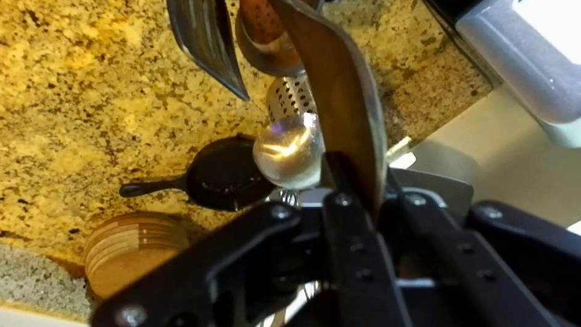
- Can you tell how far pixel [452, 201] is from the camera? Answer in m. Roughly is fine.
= 0.54
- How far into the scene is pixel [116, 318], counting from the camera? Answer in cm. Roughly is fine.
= 8
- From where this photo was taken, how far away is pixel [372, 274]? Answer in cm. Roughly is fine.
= 9
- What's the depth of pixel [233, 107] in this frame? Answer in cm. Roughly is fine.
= 66
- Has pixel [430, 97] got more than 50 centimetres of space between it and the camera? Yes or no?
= Yes
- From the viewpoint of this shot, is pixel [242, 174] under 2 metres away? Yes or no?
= Yes
